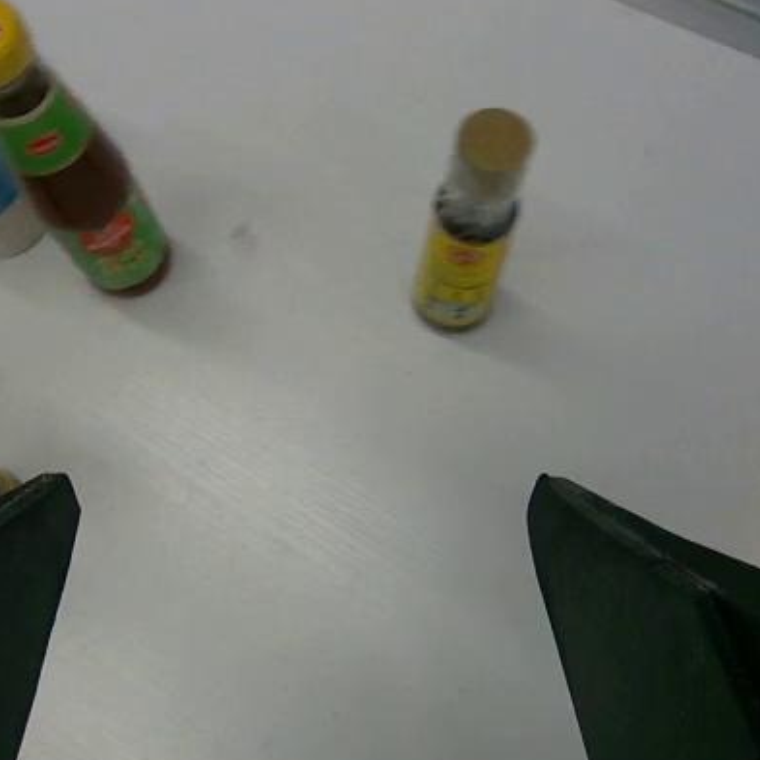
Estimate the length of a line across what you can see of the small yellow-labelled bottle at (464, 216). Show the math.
Actual size ≈ 3.6 cm
Opposite edges: (434, 208), (514, 231)
Apparent size = √((514 - 434)² + (231 - 208)²) = 83 px
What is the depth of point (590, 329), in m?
0.41
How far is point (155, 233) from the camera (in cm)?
41.1
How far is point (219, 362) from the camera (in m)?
0.42
